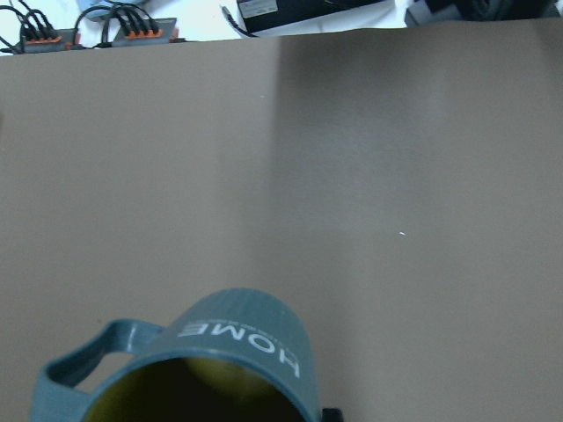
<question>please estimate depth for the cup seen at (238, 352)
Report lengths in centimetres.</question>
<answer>12.9 cm</answer>
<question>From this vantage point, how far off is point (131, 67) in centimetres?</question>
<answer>51.9 cm</answer>
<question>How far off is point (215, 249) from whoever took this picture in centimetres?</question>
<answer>44.7 cm</answer>
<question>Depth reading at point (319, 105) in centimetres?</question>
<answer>46.7 cm</answer>
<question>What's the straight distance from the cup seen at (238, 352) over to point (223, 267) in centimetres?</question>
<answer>31.7 cm</answer>
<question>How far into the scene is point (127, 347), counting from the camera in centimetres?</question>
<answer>20.3 cm</answer>
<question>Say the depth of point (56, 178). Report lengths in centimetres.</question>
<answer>49.9 cm</answer>
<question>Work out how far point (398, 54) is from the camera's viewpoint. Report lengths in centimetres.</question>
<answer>46.6 cm</answer>
